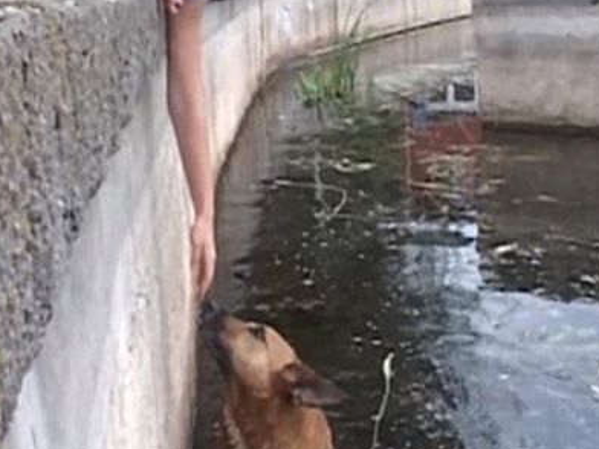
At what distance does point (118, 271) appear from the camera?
356 centimetres

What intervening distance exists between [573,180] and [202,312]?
22.7 feet

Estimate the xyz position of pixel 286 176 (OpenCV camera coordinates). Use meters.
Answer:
(-0.10, -0.38, 12.88)

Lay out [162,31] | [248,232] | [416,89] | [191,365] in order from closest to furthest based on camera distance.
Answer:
[162,31]
[191,365]
[248,232]
[416,89]

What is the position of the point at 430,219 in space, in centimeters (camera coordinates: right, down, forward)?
(89, -4, 1105)

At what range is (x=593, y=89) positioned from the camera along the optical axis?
14177 millimetres

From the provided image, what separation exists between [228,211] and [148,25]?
727cm

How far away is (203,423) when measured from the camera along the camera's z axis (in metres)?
6.40

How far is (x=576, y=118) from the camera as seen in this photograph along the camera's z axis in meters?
14.3

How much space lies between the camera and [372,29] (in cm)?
2821

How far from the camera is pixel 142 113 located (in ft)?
15.1

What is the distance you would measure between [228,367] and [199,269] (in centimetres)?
43

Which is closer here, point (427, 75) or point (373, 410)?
point (373, 410)

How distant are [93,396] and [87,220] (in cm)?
31

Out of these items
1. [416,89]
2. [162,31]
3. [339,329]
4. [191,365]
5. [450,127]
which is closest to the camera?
[162,31]

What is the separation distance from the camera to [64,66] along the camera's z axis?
2301 mm

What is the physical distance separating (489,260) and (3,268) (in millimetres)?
8217

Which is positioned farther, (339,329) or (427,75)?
(427,75)

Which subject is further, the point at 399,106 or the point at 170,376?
the point at 399,106

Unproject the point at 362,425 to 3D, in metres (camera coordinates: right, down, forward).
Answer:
(0.26, 0.83, 6.66)

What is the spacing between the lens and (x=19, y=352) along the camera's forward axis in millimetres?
1789

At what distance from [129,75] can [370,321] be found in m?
5.02

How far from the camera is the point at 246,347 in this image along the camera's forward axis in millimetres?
5376
